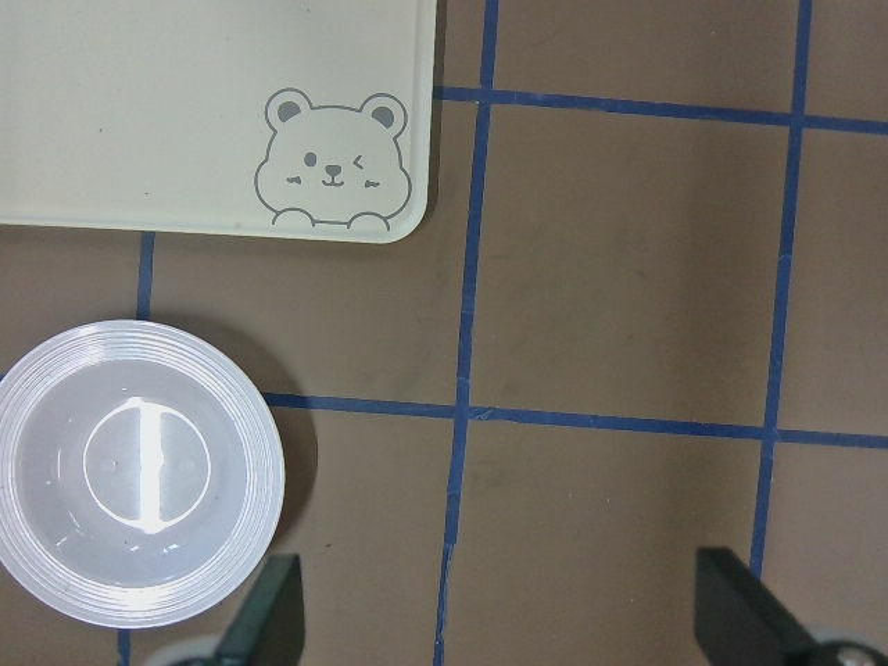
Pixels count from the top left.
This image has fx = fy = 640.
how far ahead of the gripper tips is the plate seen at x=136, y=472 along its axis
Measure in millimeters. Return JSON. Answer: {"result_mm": 321}
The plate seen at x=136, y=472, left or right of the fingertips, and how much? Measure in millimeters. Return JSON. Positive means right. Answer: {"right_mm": -249}
